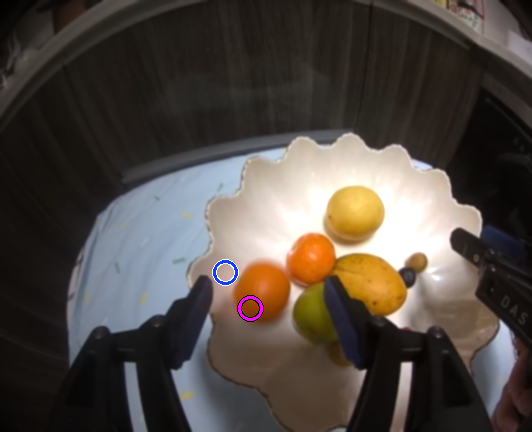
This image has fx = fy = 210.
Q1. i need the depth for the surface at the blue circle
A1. 167 millimetres

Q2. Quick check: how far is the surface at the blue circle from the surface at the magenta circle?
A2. 37 millimetres

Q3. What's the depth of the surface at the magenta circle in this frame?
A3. 147 millimetres

